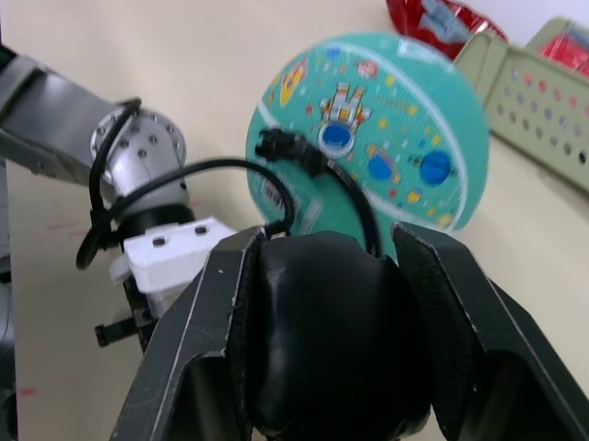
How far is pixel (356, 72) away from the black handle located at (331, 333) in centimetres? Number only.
18.2

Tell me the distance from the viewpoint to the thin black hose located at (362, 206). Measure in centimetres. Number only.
20.6

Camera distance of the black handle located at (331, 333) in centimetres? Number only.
7.1

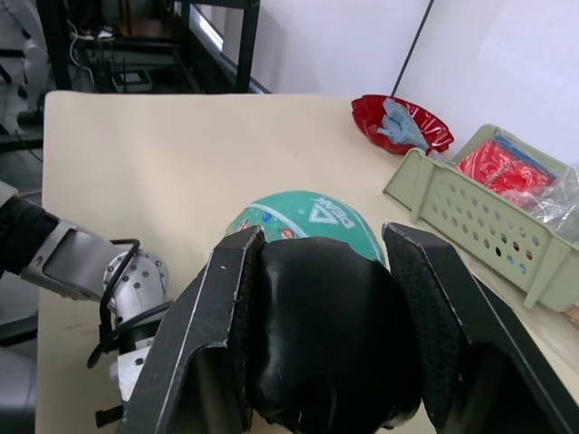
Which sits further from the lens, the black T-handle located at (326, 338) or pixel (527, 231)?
pixel (527, 231)

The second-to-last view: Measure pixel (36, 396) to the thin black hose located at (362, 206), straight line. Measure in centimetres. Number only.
22.2

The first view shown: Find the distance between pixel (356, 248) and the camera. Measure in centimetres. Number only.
8.8

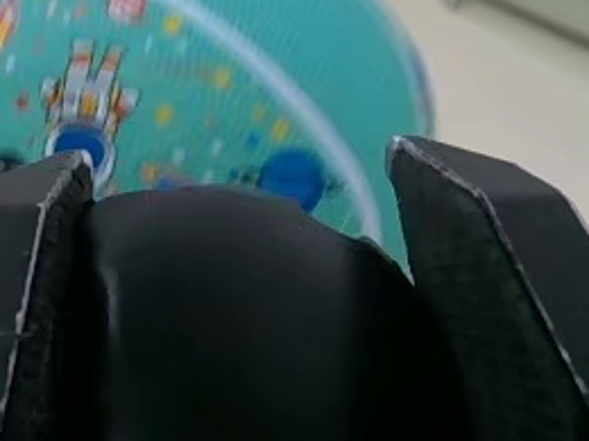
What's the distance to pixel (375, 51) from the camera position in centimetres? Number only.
26.7

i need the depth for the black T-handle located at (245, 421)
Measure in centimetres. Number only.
7.0

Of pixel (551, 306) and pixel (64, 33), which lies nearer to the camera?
pixel (551, 306)

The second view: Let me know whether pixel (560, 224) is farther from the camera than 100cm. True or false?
false

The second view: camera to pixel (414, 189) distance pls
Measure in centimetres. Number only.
57.2

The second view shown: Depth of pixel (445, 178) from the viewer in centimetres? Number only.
52.6

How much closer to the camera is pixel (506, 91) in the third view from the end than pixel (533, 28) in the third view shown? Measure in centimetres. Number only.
9.0

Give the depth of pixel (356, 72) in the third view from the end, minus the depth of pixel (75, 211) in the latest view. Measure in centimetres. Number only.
13.3

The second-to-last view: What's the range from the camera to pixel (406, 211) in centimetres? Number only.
61.0

